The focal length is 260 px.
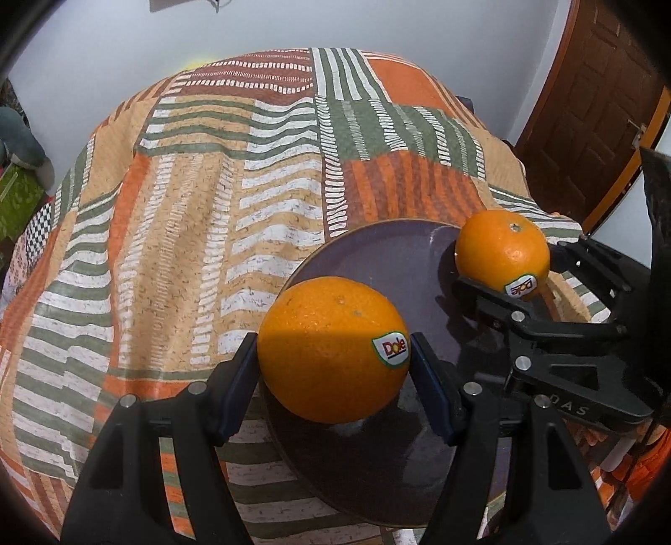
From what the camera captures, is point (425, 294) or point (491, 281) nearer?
point (491, 281)

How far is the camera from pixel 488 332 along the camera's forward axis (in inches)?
5.74

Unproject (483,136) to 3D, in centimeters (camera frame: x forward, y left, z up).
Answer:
(30.6, -22.2, 20.3)

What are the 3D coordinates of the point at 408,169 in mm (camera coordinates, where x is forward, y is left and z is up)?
(217, -66, 93)

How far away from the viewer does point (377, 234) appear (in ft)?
0.553

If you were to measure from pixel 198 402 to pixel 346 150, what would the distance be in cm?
24.0

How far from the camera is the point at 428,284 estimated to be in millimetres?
160

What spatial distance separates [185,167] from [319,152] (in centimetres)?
12.4

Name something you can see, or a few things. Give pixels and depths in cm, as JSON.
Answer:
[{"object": "dark plate", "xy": [378, 256], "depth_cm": 16.3}, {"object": "striped blanket", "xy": [201, 218], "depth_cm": 17.6}]

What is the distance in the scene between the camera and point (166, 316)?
13.9 centimetres

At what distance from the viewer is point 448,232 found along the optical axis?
0.548ft

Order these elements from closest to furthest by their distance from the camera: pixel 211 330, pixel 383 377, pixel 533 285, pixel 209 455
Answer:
pixel 209 455, pixel 383 377, pixel 533 285, pixel 211 330

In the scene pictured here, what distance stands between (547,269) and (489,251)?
0.040 m

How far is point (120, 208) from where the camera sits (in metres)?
0.150

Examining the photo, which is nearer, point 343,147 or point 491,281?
point 491,281

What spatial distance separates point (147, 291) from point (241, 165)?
0.145 m

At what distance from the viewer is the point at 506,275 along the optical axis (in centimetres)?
11.4

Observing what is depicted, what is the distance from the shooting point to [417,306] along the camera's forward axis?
15.4cm
